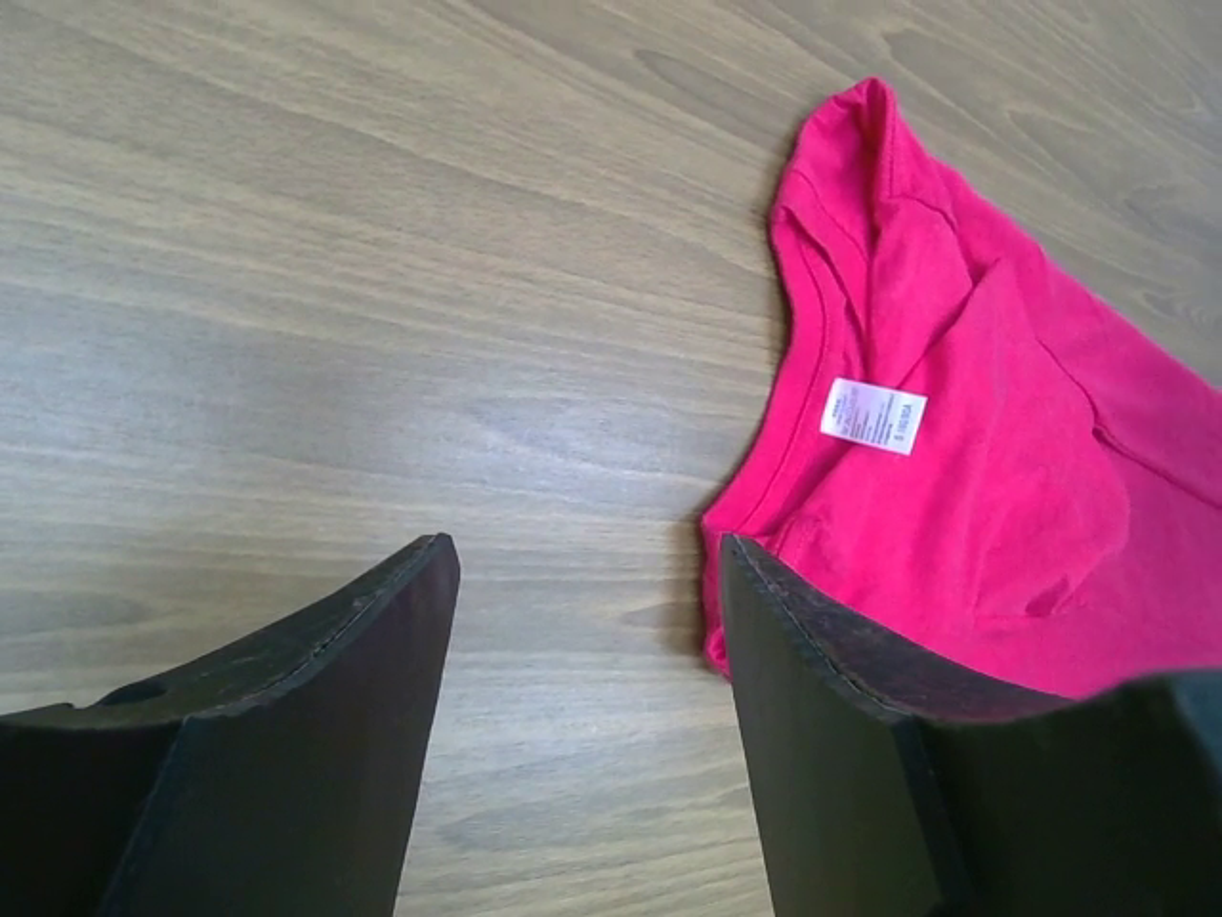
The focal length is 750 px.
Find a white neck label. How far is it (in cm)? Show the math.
Location: (873, 415)
Endpoints: (824, 403), (917, 426)
Size in the image = √((917 − 824)² + (426 − 403)²) = 96 px
Real size ≈ 3.9 cm
Distance from the camera = focal length × real size ÷ size in the image = 750 × 3.9 ÷ 96 = 30.5 cm
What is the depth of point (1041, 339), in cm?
41.4
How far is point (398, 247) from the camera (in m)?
0.234
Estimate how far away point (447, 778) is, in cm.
23.5
